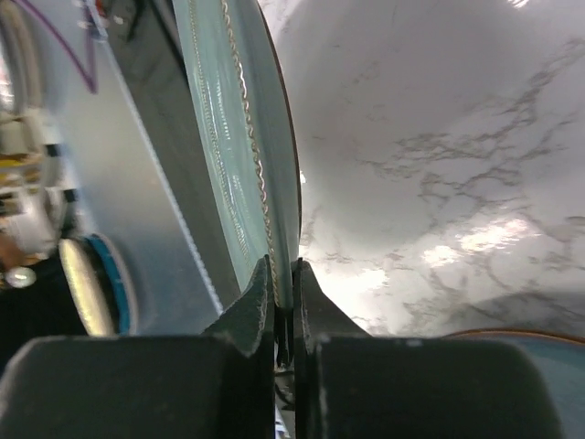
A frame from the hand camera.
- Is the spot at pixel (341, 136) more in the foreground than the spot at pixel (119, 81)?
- Yes
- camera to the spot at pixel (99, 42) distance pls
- 478 millimetres
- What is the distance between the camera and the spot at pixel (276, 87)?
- 120 millimetres
